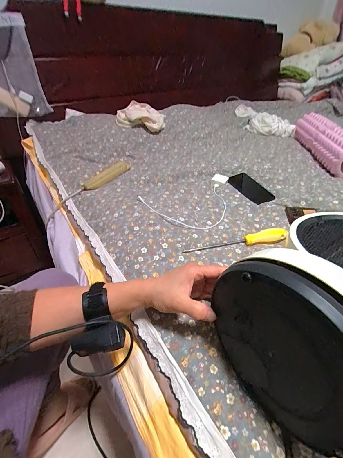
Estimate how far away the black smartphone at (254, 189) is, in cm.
69.5
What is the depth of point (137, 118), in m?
0.898
